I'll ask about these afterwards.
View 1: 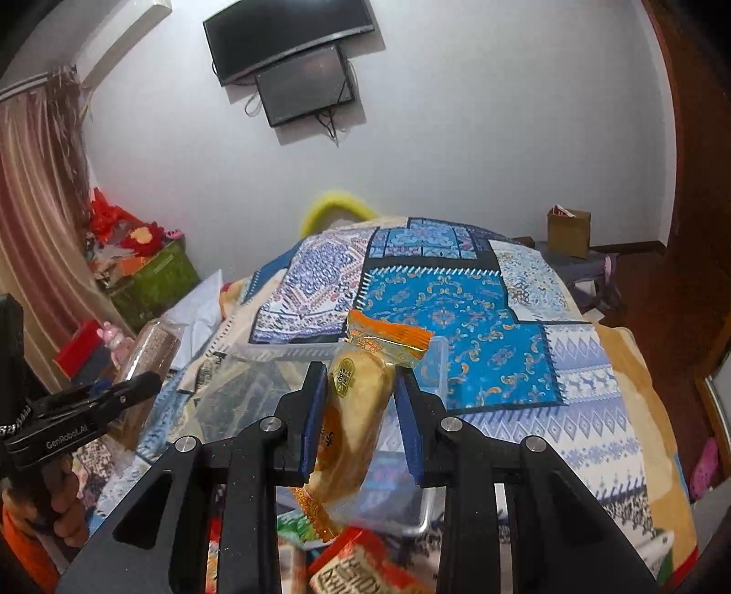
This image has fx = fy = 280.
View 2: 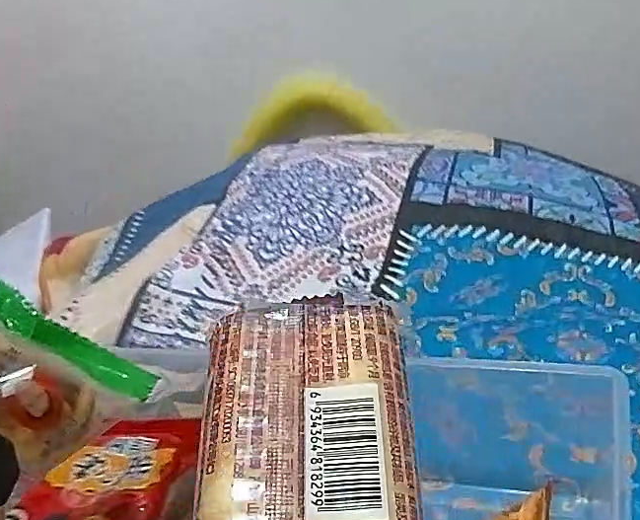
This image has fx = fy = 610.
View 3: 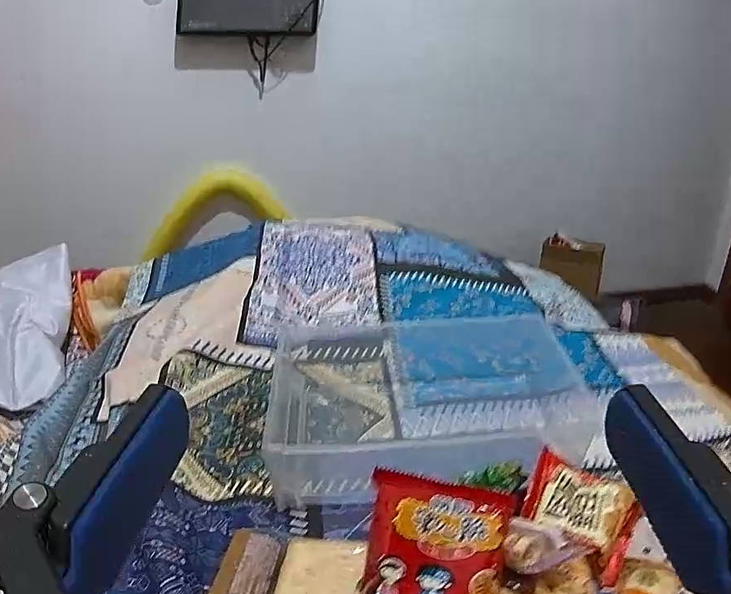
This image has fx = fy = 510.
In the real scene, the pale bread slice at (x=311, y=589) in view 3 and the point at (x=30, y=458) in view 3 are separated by 0.311 meters, point to point.
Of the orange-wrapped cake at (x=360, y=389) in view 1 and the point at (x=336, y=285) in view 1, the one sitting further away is the point at (x=336, y=285) in view 1.
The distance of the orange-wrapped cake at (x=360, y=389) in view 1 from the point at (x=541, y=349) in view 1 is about 0.267 meters.
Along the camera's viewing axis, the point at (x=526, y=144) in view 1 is 0.970 meters out.
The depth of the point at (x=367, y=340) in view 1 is 0.130 meters.
